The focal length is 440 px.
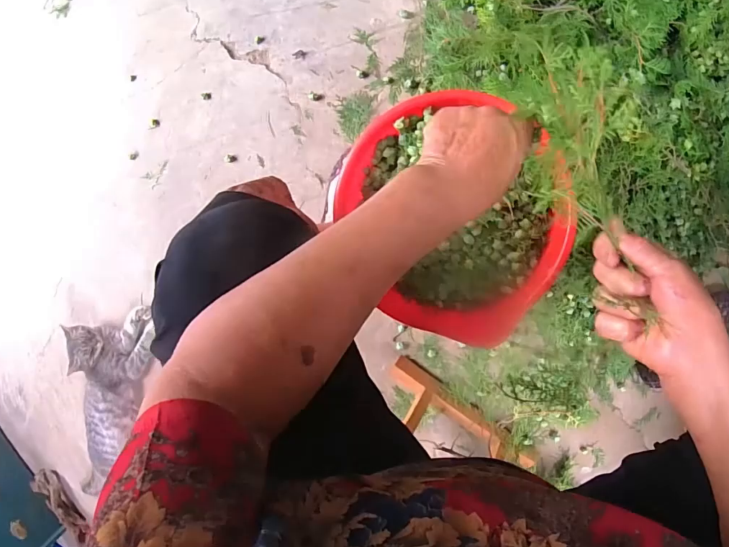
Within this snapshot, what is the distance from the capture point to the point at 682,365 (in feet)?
0.791

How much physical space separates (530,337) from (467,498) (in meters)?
0.535

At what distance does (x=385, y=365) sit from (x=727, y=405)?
584 millimetres

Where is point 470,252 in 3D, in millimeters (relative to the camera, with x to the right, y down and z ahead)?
(123, -25, 511)

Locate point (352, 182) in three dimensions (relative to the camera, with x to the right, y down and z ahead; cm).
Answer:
(-1.7, -10.6, 51.9)

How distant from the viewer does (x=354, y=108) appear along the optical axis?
74.5cm

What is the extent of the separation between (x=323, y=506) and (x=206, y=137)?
76.7 centimetres

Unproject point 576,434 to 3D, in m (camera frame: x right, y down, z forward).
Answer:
(0.390, 0.304, 0.723)

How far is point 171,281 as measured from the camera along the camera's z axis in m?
0.305

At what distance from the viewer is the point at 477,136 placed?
31.4cm

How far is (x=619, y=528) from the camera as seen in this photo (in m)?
0.197

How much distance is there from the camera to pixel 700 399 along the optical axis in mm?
235

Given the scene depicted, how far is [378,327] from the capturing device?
764mm

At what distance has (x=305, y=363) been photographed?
25.5 cm

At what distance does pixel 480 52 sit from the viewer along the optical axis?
0.649 m
